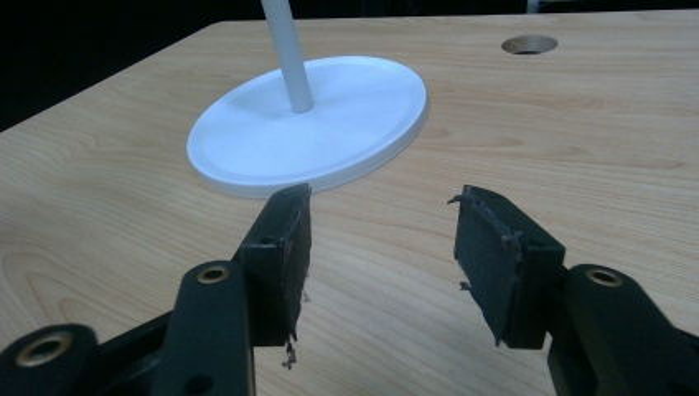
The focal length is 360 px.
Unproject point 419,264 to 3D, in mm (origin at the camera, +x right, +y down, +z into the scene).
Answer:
(37, 34, 184)

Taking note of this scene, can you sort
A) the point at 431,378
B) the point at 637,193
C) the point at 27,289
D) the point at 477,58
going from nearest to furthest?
the point at 431,378
the point at 637,193
the point at 27,289
the point at 477,58

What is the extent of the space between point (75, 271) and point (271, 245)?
227mm

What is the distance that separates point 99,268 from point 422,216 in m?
0.21

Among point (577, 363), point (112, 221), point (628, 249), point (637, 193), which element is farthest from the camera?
point (112, 221)

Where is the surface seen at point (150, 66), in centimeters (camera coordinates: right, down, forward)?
(-29.1, -19.5, 52.4)

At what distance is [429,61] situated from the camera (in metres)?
0.36

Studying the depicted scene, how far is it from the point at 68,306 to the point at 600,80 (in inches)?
15.74

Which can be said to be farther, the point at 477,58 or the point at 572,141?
the point at 477,58

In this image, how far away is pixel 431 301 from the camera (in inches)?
6.60

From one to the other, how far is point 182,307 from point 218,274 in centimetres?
1.1

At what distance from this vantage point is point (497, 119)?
264 mm

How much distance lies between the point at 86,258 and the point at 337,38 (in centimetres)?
37.0

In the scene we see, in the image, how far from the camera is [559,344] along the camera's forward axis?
0.230ft

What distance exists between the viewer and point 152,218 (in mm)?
256

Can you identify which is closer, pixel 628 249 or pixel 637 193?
pixel 628 249

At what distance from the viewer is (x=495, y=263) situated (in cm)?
8.1

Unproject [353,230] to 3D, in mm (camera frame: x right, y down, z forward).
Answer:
(3, 18, 210)

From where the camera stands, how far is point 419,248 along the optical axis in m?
0.19

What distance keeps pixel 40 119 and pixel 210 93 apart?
235 millimetres

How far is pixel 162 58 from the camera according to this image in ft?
1.79

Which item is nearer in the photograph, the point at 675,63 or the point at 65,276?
the point at 65,276

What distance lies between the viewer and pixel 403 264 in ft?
0.61
